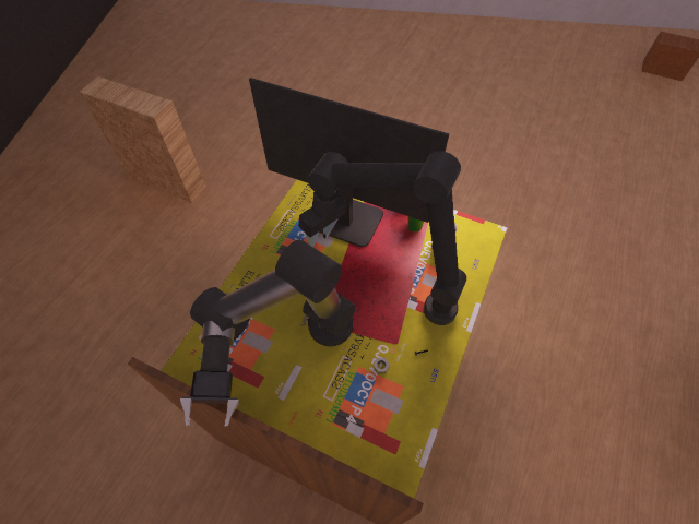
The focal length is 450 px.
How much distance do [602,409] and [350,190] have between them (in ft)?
4.75

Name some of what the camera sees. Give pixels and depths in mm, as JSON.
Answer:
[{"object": "monitor", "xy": [350, 134], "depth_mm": 1196}]

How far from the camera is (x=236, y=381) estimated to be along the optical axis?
121.9 centimetres

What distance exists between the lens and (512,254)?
2.31 meters

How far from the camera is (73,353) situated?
2028 mm

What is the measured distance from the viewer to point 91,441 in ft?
5.99

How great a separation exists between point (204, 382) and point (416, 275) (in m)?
0.70

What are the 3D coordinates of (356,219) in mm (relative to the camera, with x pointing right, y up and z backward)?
(24, 140, -1503)

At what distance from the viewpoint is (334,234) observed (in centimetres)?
147.1

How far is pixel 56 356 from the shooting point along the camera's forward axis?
2019 millimetres

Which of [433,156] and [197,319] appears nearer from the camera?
[433,156]

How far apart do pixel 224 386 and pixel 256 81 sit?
77.0 centimetres

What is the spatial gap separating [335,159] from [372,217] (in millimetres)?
472

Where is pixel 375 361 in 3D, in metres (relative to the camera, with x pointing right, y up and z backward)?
(0.070, -0.271, -1.227)

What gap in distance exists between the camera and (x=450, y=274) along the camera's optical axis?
112.7 centimetres

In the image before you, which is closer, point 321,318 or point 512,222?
point 321,318

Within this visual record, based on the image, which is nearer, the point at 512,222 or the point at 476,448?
the point at 476,448

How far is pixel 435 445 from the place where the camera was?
1814mm
